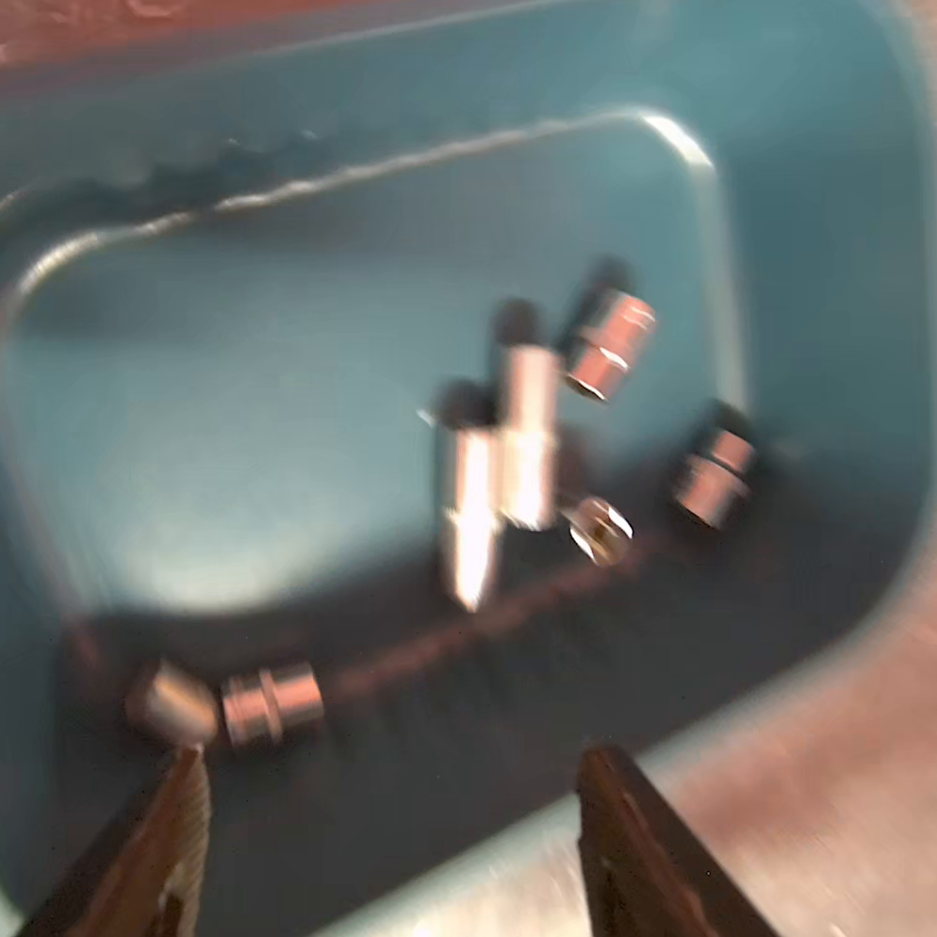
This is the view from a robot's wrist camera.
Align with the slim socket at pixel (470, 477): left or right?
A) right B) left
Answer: A) right
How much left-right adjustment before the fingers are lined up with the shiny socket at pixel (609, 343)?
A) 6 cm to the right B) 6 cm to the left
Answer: A) 6 cm to the right
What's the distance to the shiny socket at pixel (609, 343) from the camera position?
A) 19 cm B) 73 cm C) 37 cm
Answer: A) 19 cm
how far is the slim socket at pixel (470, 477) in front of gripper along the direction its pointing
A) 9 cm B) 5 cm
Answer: A) 9 cm
